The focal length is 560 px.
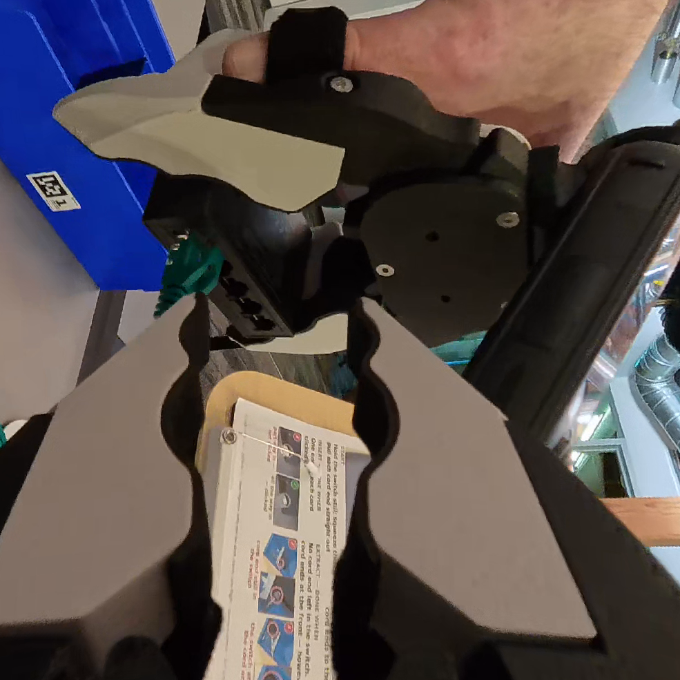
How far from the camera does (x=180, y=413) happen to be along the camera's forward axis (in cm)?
9.6

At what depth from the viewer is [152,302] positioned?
0.692m

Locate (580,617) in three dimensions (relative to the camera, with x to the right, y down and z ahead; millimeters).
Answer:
(27, 32, 67)

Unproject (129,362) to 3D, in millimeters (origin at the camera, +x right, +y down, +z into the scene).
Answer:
(-41, 4, 102)

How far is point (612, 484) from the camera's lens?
4.551 meters

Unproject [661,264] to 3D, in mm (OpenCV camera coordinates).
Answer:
(79, -18, 149)

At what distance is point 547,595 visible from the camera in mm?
69

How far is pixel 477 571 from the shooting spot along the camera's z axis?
0.070 m

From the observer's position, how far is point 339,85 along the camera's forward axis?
14.5 centimetres

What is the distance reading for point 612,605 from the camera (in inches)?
2.70

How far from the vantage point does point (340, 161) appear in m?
0.154

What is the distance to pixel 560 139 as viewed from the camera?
190mm
